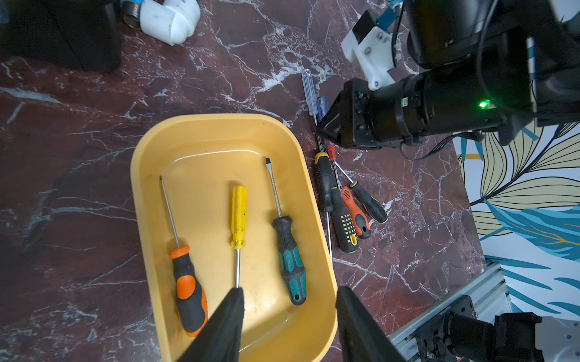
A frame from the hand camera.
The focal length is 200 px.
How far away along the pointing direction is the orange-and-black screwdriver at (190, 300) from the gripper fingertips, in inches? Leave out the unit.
2.4
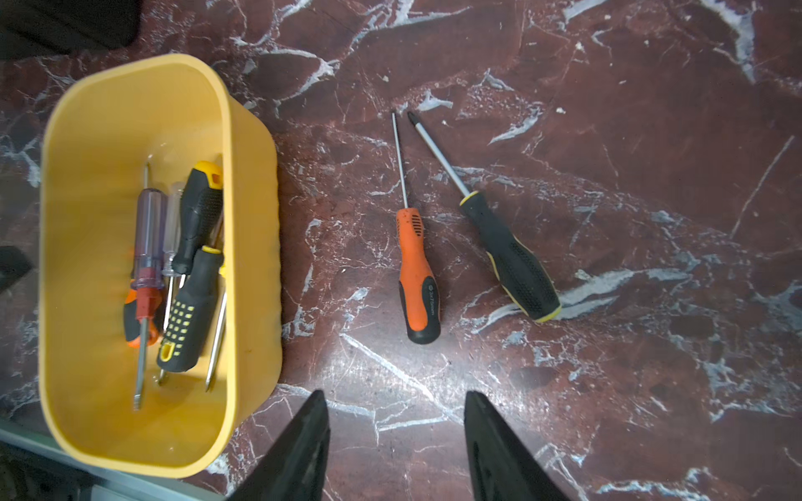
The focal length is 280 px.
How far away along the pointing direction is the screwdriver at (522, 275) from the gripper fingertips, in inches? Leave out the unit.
3.1
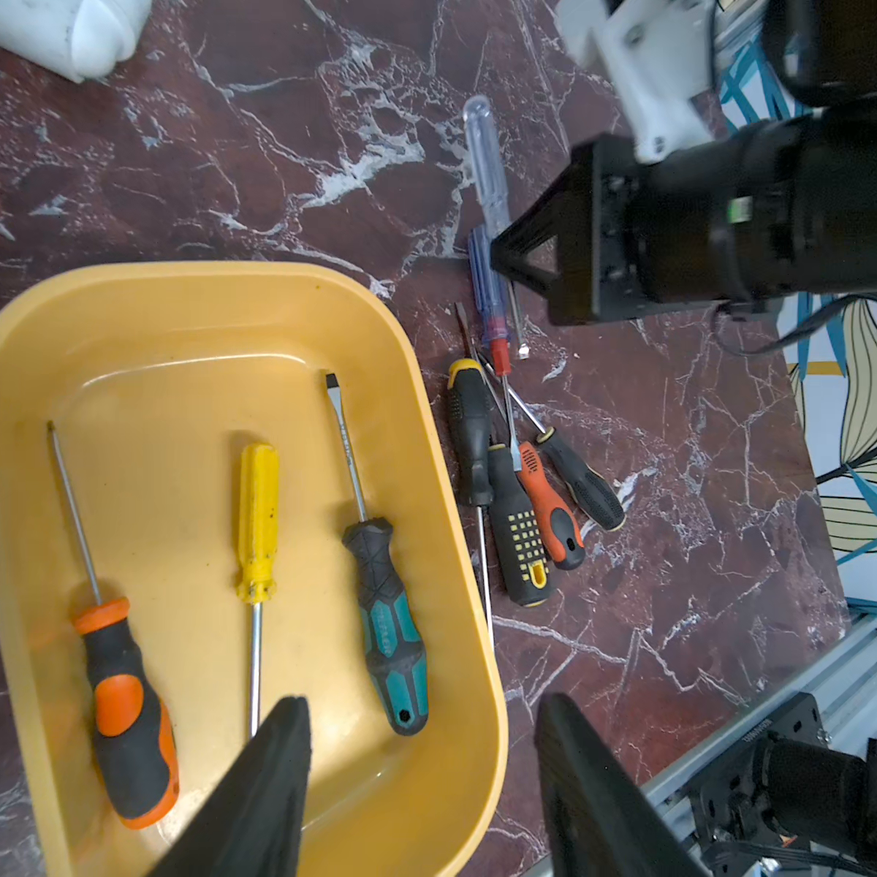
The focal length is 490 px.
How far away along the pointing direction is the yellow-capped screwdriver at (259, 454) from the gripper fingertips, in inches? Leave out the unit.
5.4
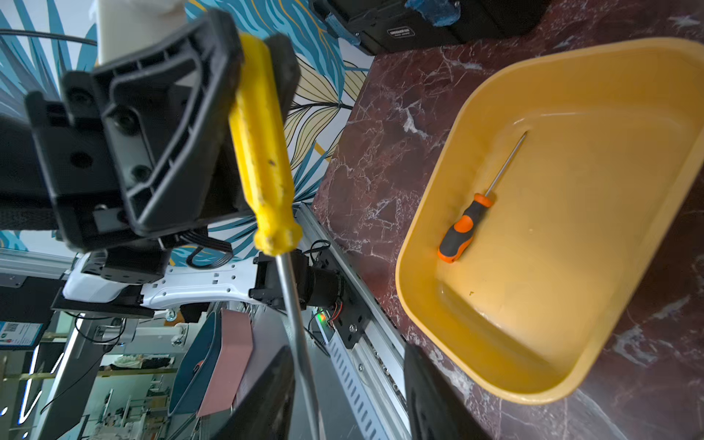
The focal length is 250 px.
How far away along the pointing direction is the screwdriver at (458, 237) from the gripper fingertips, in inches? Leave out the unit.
6.7
